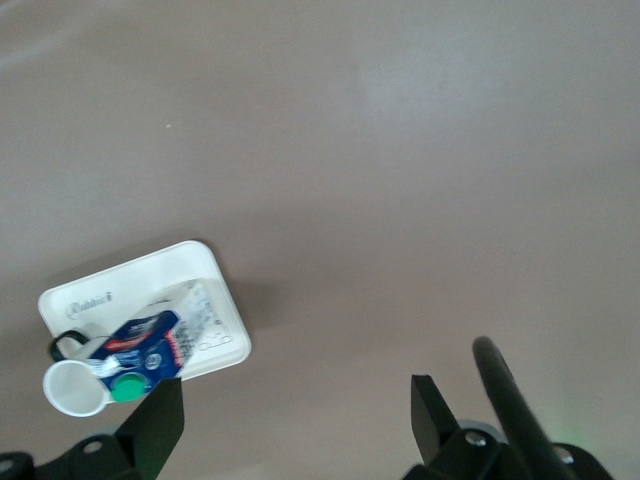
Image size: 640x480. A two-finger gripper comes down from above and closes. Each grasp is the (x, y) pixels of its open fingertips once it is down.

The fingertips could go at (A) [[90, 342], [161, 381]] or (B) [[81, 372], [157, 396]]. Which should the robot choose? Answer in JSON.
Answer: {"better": "A", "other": "slips"}

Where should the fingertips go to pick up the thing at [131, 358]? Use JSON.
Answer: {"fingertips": [[91, 341], [162, 378]]}

